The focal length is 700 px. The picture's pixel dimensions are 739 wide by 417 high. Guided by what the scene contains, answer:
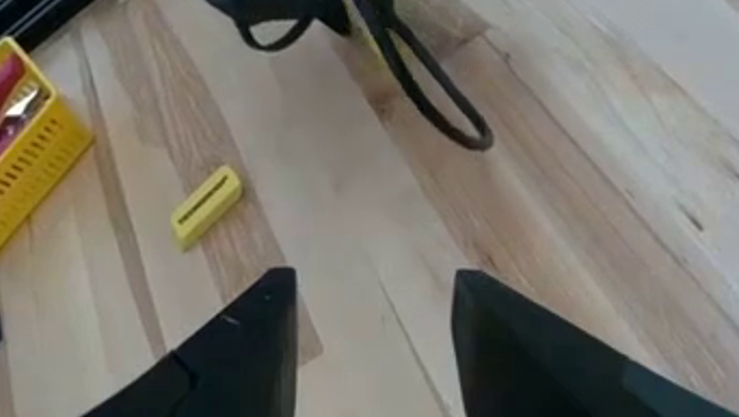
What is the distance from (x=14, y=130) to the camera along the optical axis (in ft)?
1.68

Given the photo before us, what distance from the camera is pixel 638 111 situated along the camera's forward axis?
1.161ft

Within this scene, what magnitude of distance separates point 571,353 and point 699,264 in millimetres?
264

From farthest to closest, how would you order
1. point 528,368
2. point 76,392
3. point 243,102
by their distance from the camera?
point 243,102 > point 76,392 > point 528,368

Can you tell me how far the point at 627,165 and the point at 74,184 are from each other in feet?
1.24

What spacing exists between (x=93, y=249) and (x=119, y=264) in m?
0.03

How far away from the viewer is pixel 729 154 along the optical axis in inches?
12.91

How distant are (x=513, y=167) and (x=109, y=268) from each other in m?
0.27

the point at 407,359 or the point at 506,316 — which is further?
the point at 407,359

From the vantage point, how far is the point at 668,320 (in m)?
0.31

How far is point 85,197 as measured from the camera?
49.6 centimetres

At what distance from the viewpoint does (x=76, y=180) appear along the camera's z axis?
20.03 inches

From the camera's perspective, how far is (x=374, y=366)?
35.4cm

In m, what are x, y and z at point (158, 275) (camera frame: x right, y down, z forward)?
(-0.134, 0.042, 0.436)

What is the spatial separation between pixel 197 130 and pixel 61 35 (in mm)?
223

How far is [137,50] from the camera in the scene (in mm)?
543

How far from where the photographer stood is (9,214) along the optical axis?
49.3 centimetres

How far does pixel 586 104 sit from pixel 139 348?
0.29m

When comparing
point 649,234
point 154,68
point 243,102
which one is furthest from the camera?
point 154,68

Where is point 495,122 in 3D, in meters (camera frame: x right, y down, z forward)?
(0.067, -0.047, 0.383)

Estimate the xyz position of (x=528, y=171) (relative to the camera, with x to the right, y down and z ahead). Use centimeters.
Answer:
(8.0, -1.9, 36.3)

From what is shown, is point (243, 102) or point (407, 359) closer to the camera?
point (407, 359)

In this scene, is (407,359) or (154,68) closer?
(407,359)
